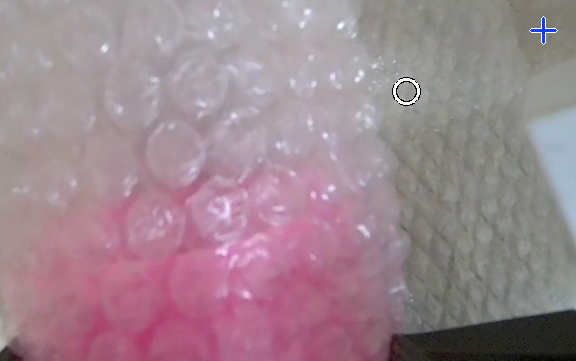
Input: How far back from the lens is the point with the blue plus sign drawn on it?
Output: Roughly 19.2 centimetres
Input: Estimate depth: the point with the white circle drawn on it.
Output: Roughly 17.0 centimetres
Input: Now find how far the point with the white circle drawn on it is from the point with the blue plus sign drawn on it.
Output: Roughly 7.1 centimetres
